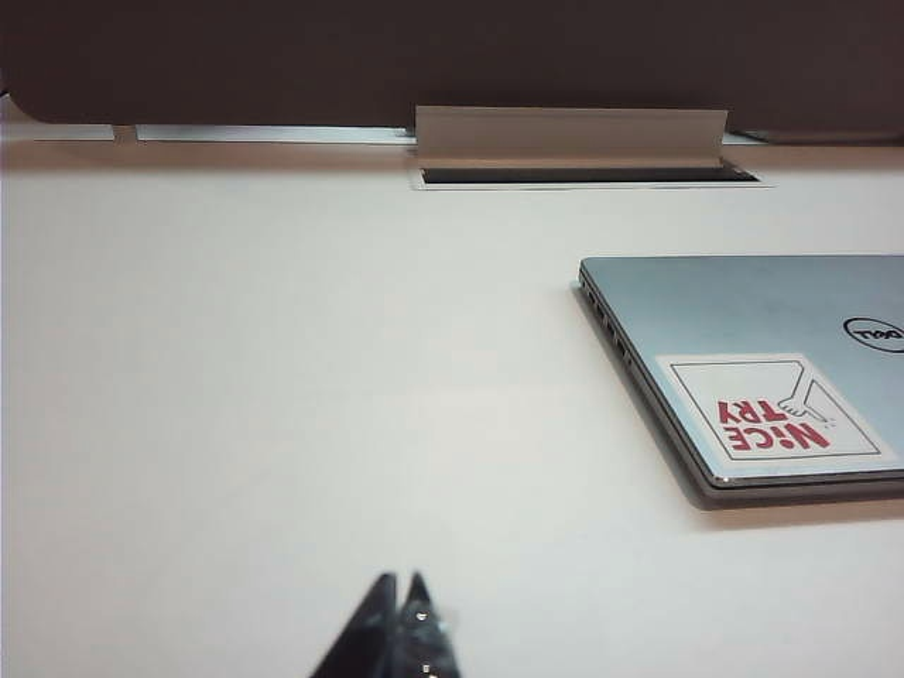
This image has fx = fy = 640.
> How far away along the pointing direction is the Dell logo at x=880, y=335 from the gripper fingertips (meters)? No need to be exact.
0.29 m
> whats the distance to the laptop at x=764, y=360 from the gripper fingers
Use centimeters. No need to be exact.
33 cm
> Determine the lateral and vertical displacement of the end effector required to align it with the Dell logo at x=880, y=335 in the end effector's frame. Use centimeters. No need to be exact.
right 27 cm, down 11 cm
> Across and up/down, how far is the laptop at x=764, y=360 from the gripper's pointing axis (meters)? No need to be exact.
right 0.18 m, down 0.11 m
